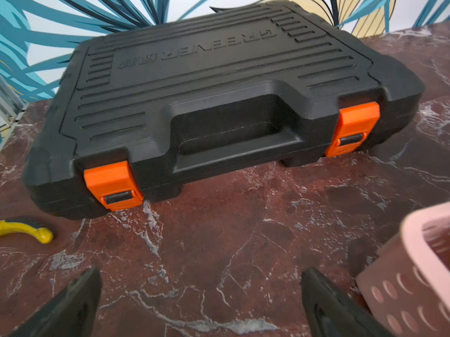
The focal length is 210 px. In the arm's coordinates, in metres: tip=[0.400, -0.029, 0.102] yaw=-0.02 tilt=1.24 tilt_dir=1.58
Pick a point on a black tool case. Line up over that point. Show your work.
Black tool case: at (200, 97)
Spot straight below the gripper: (209, 315)
Offset right in the picture ≈ 0.001 m
Offset up in the picture ≈ 0.150 m
Picture right, in the arm's axes = (cos(yaw), sin(yaw)) = (cos(-0.02), sin(-0.02)) = (1.000, -0.020)
Picture up, in the arm's axes = (-sin(yaw), cos(yaw)) = (0.020, 1.000)
Move = offset right · picture right + offset up · picture up = 0.001 · (1.000, -0.020) + 0.150 · (0.020, 1.000) = (0.004, 0.150) m
Target = tip + move = (0.400, -0.029) + (0.004, 0.150) = (0.404, 0.121) m
Distance to move = √(0.004² + 0.150²) = 0.150 m
Lined up already (within 0.02 m)? 0.150 ≥ 0.02, so no
